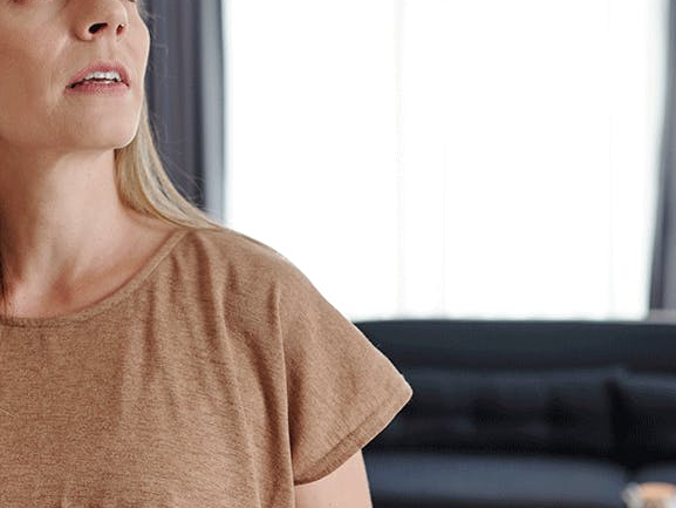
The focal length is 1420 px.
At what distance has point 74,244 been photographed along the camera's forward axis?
4.06 ft

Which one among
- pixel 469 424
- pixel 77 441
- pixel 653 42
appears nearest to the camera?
pixel 77 441

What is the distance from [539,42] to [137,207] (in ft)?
15.9

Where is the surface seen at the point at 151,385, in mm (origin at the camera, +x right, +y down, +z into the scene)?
(-149, 105, 1135)

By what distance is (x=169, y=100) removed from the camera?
20.6 ft

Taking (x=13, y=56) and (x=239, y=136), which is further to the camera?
(x=239, y=136)

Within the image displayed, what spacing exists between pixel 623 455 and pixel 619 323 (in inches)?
18.9

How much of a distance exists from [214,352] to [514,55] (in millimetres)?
4993

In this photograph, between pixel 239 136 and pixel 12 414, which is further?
pixel 239 136

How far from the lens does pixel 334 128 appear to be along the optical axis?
619 cm

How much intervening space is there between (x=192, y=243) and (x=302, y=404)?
177mm

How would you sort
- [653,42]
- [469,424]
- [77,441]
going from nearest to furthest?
1. [77,441]
2. [469,424]
3. [653,42]

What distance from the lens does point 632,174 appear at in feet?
19.5

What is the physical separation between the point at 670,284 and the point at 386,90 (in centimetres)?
146

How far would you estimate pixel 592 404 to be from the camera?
4.82 meters

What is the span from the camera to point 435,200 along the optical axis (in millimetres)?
6125

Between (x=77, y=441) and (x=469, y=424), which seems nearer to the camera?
(x=77, y=441)

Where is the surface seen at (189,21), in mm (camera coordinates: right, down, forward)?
(-649, -1012, 6196)

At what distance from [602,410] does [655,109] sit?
1.60 metres

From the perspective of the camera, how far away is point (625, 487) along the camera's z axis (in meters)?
4.45

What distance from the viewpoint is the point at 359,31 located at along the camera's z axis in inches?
241

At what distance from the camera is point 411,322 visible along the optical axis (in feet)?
17.0

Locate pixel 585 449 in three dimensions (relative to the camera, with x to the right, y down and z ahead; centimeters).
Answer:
(84, 67, 483)
